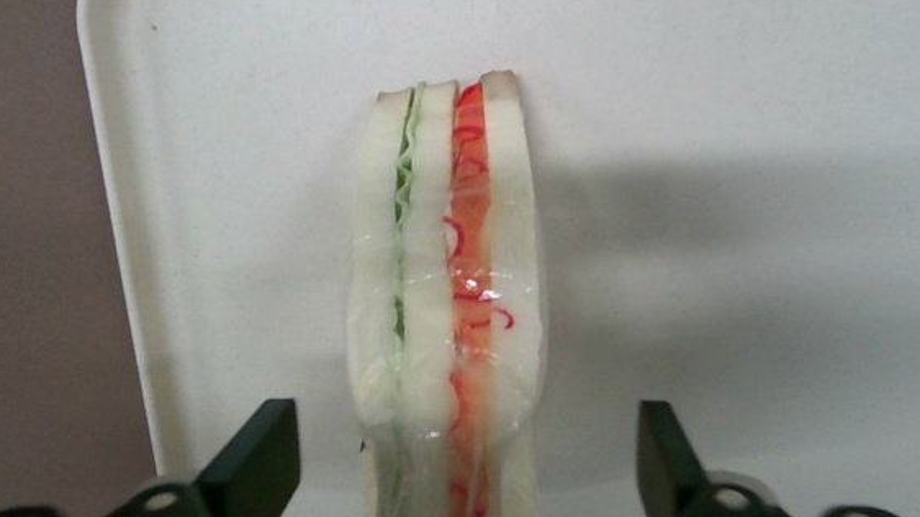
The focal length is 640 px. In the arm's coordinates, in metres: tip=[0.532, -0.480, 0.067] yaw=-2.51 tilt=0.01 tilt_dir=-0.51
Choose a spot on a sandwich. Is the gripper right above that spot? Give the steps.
Sandwich: at (447, 332)
Where the gripper would land: (473, 414)
Offset right in the picture ≈ -0.005 m
Offset up in the picture ≈ 0.025 m
Picture right, in the arm's axes = (cos(yaw), sin(yaw)) = (cos(-2.51), sin(-2.51)) = (-0.807, -0.590)
Picture up, in the arm's axes = (-sin(yaw), cos(yaw)) = (0.590, -0.807)
Move = offset right · picture right + offset up · picture up = -0.005 · (-0.807, -0.590) + 0.025 · (0.590, -0.807) = (0.019, -0.017) m
New position = tip + move = (0.532, -0.480) + (0.019, -0.017) = (0.551, -0.497) m
Distance to move = √(0.019² + (-0.017)²) = 0.025 m
Lined up (within 0.02 m)? 0.025 ≥ 0.02, so no
